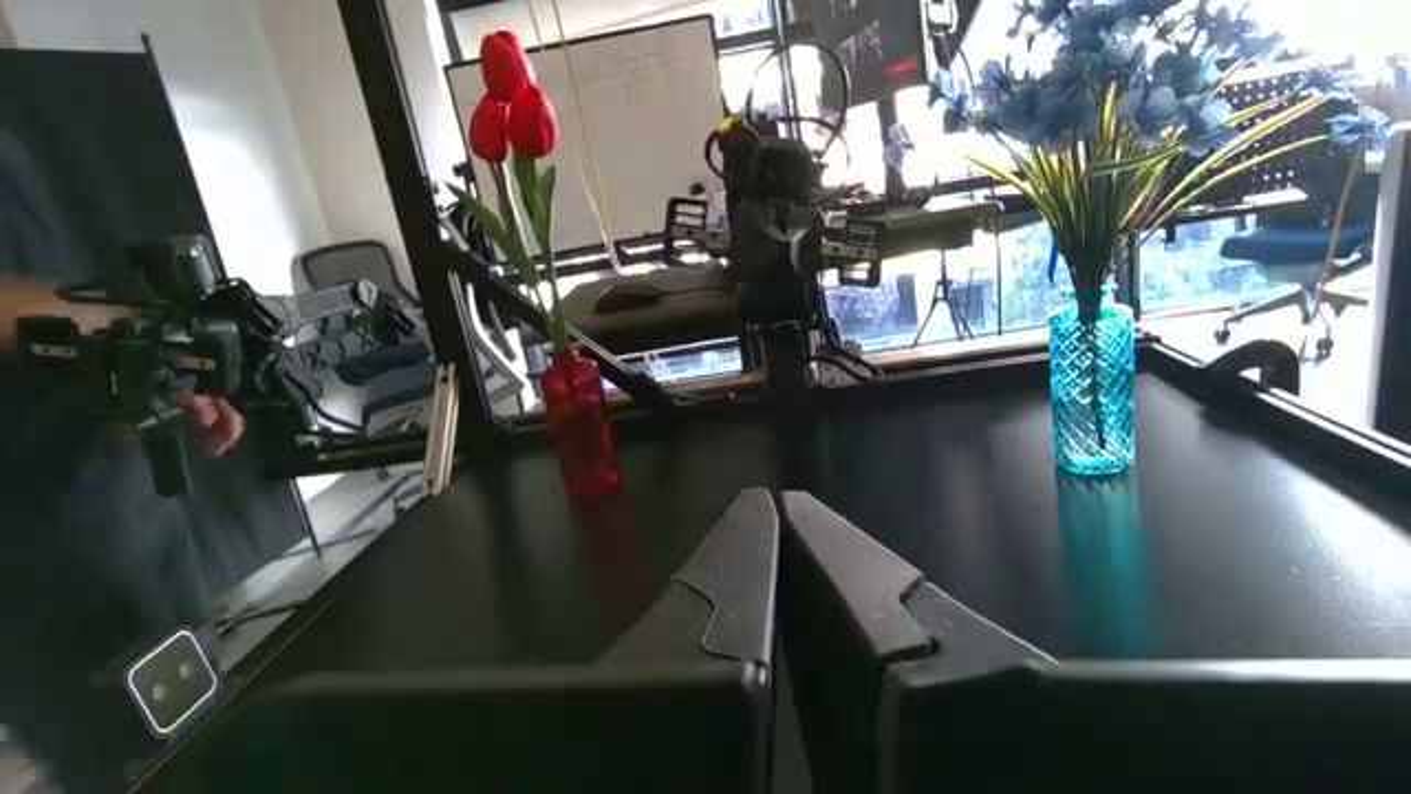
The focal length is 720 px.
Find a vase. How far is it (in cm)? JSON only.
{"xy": [576, 404], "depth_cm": 61.7}
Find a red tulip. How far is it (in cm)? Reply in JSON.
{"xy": [532, 111], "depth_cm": 50.1}
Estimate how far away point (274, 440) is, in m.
0.834
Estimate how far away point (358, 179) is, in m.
3.443
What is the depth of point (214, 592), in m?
2.321
